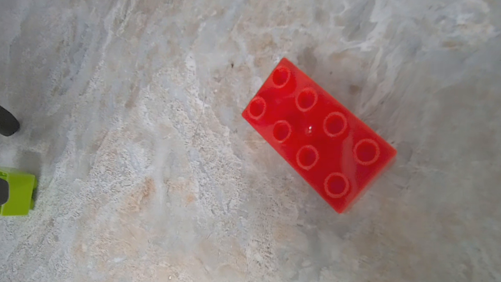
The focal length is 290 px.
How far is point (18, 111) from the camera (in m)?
0.261
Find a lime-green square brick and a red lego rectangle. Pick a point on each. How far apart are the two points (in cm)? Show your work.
Lime-green square brick: pixel (22, 181), depth ~ 23.2 cm
Red lego rectangle: pixel (327, 143), depth ~ 12.3 cm
Offset across the image ~ 21.6 cm
Depth offset = 23.2 - 12.3 = 10.9 cm
Distance = sqrt(offset across the image**2 + depth offset**2) = sqrt(21.6**2 + 10.9**2) = 24.2 cm
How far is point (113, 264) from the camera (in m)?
0.199
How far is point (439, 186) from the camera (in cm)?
12.0
